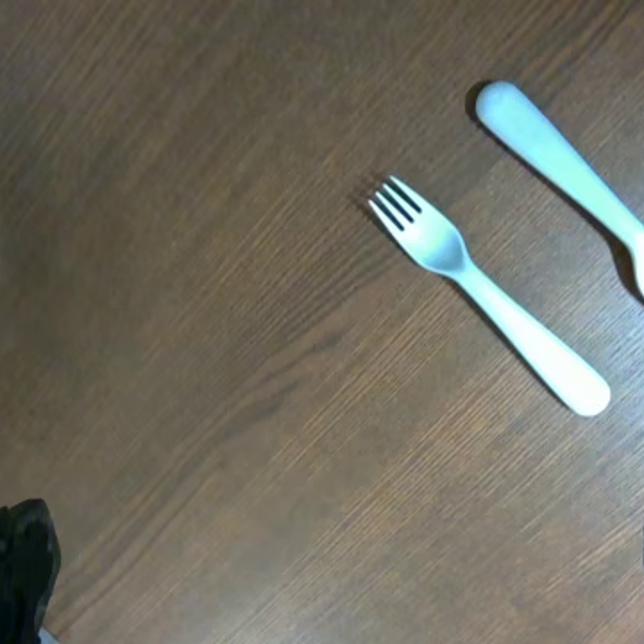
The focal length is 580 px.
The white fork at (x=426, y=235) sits 11.5 inches from the camera.
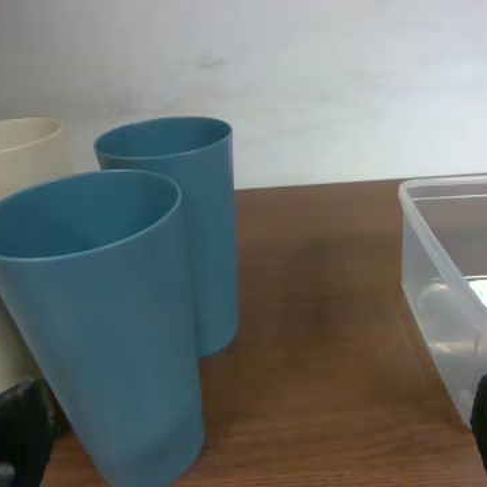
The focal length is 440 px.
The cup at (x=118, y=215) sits 10.0 inches from the camera.
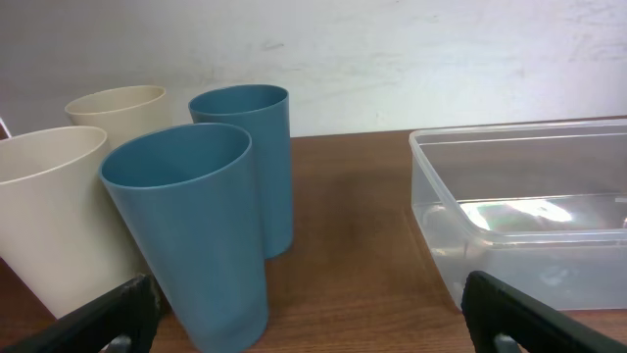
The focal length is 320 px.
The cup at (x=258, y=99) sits 13.2 inches from the camera.
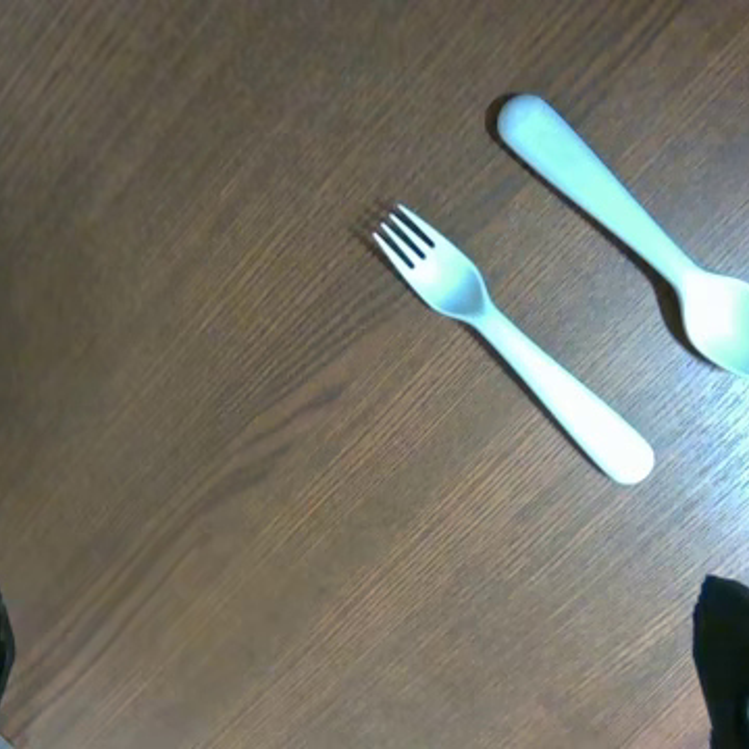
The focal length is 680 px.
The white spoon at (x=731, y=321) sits 11.1 inches from the camera.
